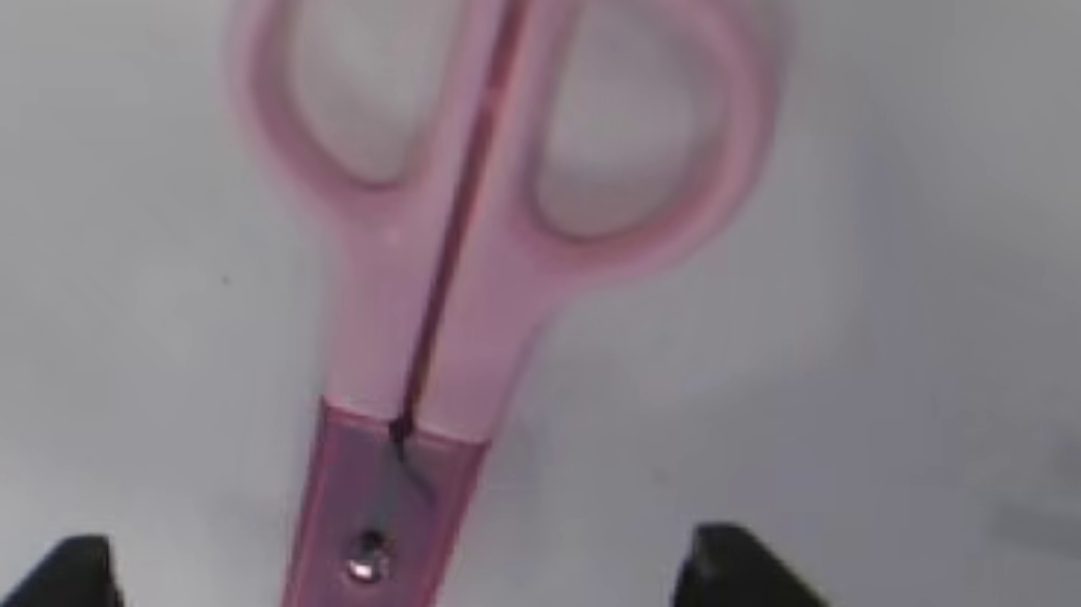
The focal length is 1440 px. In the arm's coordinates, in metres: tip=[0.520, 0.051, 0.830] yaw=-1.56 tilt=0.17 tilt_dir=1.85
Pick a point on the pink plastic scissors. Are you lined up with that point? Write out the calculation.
Pink plastic scissors: at (440, 328)
Where the gripper would land: (442, 346)
Gap right in the image: about 0.000 m
Gap up in the image: about 0.002 m
Image right, in the arm's axes = (cos(yaw), sin(yaw)) = (cos(-1.56), sin(-1.56)) = (0.011, -1.000)
Image up, in the arm's axes = (-sin(yaw), cos(yaw)) = (1.000, 0.011)
Move = gap right * image right + gap up * image up = 0.000 * (0.011, -1.000) + 0.002 * (1.000, 0.011) = (0.002, 0.000) m
Goal = tip + move = (0.520, 0.051) + (0.002, 0.000) = (0.522, 0.051) m
Distance to move = sqrt(0.002^2 + 0.000^2) = 0.002 m
Lined up (within 0.02 m)? 0.002 < 0.02, so yes
